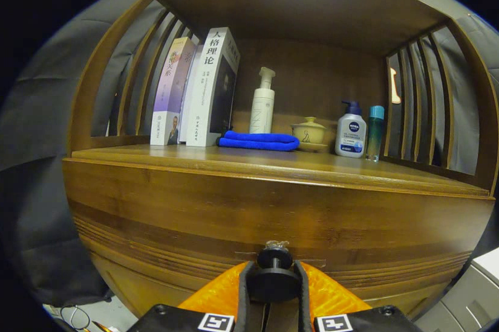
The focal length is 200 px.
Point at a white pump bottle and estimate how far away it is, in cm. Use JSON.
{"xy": [262, 94], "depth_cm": 34.9}
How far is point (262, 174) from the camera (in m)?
0.145
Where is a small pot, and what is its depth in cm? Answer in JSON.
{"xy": [308, 130], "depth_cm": 37.6}
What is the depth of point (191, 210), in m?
0.146
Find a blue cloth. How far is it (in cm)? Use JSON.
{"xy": [273, 142], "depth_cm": 32.4}
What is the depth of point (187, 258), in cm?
15.1
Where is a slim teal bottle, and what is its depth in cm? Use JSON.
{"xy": [378, 110], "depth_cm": 36.0}
